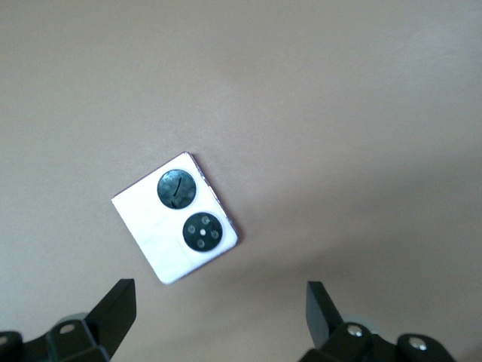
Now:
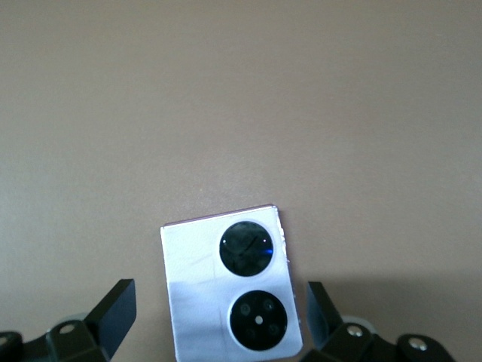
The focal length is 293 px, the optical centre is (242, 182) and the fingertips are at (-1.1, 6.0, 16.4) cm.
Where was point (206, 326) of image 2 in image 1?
[170, 250]
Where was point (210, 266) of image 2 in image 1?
[157, 211]
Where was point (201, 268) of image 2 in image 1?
[151, 215]
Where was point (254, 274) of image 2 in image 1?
[188, 204]
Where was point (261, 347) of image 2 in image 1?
[211, 247]
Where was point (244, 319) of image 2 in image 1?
[193, 235]
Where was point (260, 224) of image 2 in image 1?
[180, 168]
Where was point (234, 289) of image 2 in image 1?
[179, 219]
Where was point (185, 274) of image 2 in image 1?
[142, 224]
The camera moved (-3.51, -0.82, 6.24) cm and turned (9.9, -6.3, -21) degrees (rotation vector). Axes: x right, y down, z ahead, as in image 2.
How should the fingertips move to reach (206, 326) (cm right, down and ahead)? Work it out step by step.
In image 1: (170, 250)
Lens distortion: small
Without the rotation = (170, 250) rotated by (-9.9, 6.3, 21) degrees = (171, 277)
Disparity in y = 277 − 326 = -49 px
Pixels from centre = 277 − 182 = 95 px
Depth = (focal length × move down − pixels from centre × move ahead) ÷ disparity = (293 × (-0.82) − 95 × 6.24) ÷ (-49) = (-240.26 − 592.8) ÷ (-49) = -833.06 ÷ (-49) = 17.0 cm
Right of the camera = (x − centre x) × depth ÷ focal length = (206 − 242) × 17.0 ÷ 293 = -2.1 cm
Down from the camera = (y − centre y) × depth ÷ focal length = (326 − 182) × 17.0 ÷ 293 = 8.4 cm
Offset = (right, down, depth) − fingertips = (-2.1, 8.4, 17.0) − (-1.1, 6.0, 16.4) = (-1.0, 2.4, 0.6) cm
Would the fingertips close on that exact spot? no
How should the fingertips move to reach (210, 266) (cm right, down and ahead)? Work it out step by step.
In image 1: (157, 211)
Lens distortion: small
Without the rotation = (157, 211) rotated by (-9.9, 6.3, 21) degrees = (175, 234)
Disparity in x = 175 − 210 = -35 px
Pixels from centre = 175 − 242 = -67 px
Depth = (focal length × move right − pixels from centre × move ahead) ÷ disparity = (293 × (-3.51) − (-67) × 6.24) ÷ (-35) = (-1028.43 − (-418.08)) ÷ (-35) = -610.35 ÷ (-35) = 17.4 cm
Right of the camera = (x − centre x) × depth ÷ focal length = (210 − 242) × 17.4 ÷ 293 = -1.9 cm
Down from the camera = (y − centre y) × depth ÷ focal length = (266 − 182) × 17.4 ÷ 293 = 5.0 cm
Offset = (right, down, depth) − fingertips = (-1.9, 5.0, 17.4) − (-1.1, 6.0, 16.4) = (-0.8, -1.0, 1.0) cm
Would the fingertips close on that exact spot? maybe
